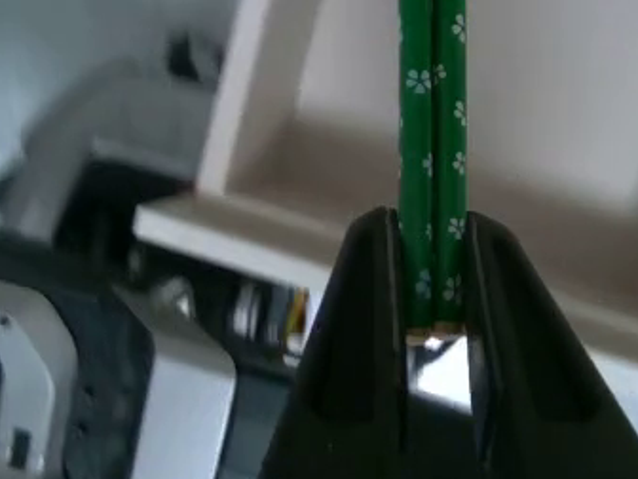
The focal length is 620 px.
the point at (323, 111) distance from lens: 53.2 cm
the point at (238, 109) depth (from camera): 40.6 cm
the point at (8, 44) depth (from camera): 98.0 cm
